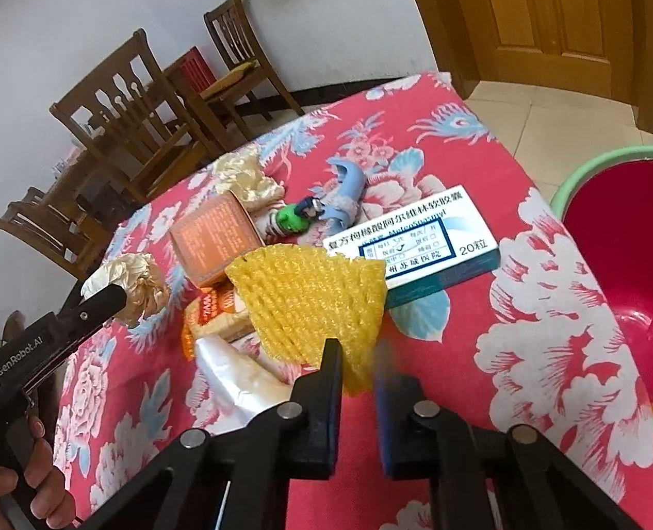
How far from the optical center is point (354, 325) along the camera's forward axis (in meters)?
0.117

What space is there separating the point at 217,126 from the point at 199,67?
3.308 feet

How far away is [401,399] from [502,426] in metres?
0.066

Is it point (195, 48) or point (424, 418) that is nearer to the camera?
point (424, 418)

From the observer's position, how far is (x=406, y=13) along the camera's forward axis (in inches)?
39.00

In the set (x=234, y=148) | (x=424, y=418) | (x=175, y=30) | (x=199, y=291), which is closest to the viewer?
(x=424, y=418)

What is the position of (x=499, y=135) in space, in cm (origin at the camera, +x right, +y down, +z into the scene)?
(63.2, -48.7, 98.0)

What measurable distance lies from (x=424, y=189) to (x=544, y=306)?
11.4 centimetres

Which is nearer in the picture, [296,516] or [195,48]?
[296,516]

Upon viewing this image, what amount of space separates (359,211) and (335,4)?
4.850ft

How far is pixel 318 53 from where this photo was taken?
1.439 m

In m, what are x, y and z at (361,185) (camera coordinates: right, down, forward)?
(0.025, -0.058, 0.225)

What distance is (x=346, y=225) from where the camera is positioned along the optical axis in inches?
8.16

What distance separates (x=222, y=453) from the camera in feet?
0.218

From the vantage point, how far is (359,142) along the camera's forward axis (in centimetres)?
28.0

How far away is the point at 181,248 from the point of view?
7.19 inches

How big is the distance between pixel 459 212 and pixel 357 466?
5.41 inches

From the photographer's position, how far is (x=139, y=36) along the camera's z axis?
28.61 inches

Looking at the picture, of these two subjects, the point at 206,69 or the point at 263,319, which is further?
the point at 206,69

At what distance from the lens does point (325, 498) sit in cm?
12.1

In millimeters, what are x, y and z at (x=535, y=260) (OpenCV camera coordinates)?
(109, -3, 140)

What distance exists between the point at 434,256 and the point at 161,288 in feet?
0.622

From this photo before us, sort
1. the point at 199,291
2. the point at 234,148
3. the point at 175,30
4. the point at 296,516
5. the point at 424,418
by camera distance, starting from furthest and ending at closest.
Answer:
the point at 175,30 → the point at 234,148 → the point at 199,291 → the point at 296,516 → the point at 424,418
